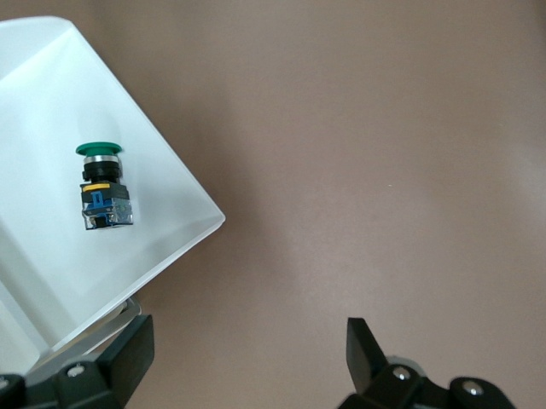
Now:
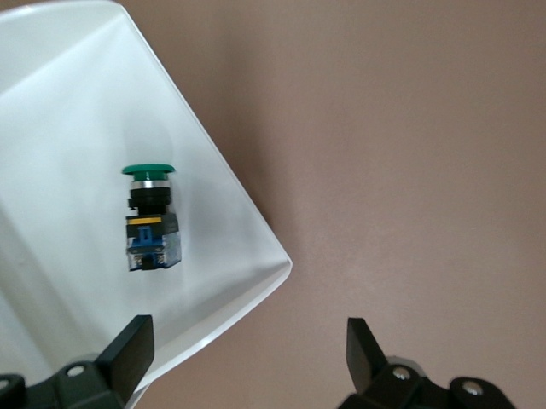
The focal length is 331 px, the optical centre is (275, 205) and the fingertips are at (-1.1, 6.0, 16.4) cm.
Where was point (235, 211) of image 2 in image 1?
[175, 179]
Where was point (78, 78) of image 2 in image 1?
[37, 81]
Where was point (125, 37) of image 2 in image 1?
[75, 47]
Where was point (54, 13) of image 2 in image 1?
[9, 29]
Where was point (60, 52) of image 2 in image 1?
[20, 62]
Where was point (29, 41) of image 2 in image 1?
out of view
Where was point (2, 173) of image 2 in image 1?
out of view
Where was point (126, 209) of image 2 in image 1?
[81, 180]
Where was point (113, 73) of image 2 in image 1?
[67, 76]
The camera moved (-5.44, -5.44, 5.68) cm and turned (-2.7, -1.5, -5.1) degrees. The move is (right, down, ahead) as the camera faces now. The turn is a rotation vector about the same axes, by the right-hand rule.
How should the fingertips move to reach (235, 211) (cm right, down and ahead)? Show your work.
Match in image 1: (175, 179)
Lens distortion: small
With the camera's turn undone = (175, 179) rotated by (2.7, 1.5, 5.1) degrees = (187, 155)
Shift in y = 155 - 211 = -56 px
Pixels from centre = 155 - 205 = -50 px
Depth = (focal length * move down - pixels from centre * move ahead) / shift = (331 * (-5.44) - (-50) * 5.68) / (-56) = (-1800.64 - (-284)) / (-56) = -1516.64 / (-56) = 27.1 cm
Right of the camera = (x - centre x) * depth / focal length = (235 - 275) * 27.1 / 331 = -3.3 cm
Down from the camera = (y - centre y) * depth / focal length = (211 - 205) * 27.1 / 331 = 0.5 cm
From the fingertips = (right, down, depth) - fingertips = (-3.3, 0.5, 27.1) - (-1.1, 6.0, 16.4) = (-2.2, -5.5, 10.7) cm
Is that point where the fingertips would close? no
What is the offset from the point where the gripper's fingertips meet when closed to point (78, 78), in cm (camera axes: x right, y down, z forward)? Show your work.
Match in image 1: (37, 81)
Lens distortion: small
With the camera's turn undone = (37, 81) rotated by (2.7, 1.5, 5.1) degrees = (58, 45)
Shift in y = 45 - 78 = -33 px
Pixels from centre = 45 - 205 = -160 px
Depth = (focal length * move down - pixels from centre * move ahead) / shift = (331 * (-5.44) - (-160) * 5.68) / (-33) = (-1800.64 - (-908.8)) / (-33) = -891.84 / (-33) = 27.0 cm
Right of the camera ≈ -16.3 cm
Down from the camera ≈ -10.5 cm
From the fingertips = (right, down, depth) - fingertips = (-16.3, -10.5, 27.0) - (-1.1, 6.0, 16.4) = (-15.2, -16.5, 10.6) cm
Is that point where the fingertips would close? no
